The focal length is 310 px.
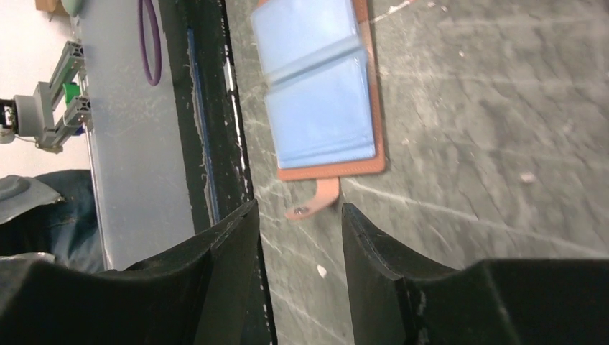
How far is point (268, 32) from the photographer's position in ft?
0.81

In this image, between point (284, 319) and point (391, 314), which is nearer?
point (391, 314)

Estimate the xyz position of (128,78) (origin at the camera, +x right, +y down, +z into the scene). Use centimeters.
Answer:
(-29.2, -14.8, 49.7)

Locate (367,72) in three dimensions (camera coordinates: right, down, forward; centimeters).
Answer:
(3.9, -6.6, 21.0)

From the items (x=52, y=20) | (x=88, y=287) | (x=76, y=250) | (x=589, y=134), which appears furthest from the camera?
(x=52, y=20)

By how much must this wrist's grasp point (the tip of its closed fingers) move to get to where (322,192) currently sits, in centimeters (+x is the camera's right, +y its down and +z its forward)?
(1.6, -0.2, 9.3)

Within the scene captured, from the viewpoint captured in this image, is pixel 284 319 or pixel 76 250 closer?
pixel 284 319

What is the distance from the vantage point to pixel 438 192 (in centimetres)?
18.7

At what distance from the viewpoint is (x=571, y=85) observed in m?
0.14

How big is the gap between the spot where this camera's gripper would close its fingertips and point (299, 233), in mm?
124

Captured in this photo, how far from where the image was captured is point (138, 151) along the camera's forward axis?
1.615 ft

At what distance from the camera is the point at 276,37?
0.24 meters

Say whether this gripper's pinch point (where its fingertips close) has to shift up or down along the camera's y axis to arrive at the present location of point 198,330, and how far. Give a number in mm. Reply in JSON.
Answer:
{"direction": "down", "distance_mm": 18}

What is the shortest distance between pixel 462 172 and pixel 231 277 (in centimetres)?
14.1

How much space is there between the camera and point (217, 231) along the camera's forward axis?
104 mm

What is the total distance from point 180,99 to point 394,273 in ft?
1.24

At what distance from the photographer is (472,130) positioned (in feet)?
0.56

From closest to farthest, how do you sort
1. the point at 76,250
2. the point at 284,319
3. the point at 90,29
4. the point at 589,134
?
the point at 589,134 → the point at 284,319 → the point at 90,29 → the point at 76,250

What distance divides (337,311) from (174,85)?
0.33 metres

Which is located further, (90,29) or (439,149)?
(90,29)

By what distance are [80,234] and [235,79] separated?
82.1 cm

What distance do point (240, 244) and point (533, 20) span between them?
171 millimetres

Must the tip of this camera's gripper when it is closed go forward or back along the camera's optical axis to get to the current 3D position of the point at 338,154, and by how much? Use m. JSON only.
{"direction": "forward", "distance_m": 0.074}

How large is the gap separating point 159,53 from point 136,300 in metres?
0.44

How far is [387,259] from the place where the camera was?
80 millimetres

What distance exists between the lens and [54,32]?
2168 millimetres

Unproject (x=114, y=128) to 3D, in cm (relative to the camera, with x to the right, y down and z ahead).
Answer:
(-35.7, -7.8, 56.4)
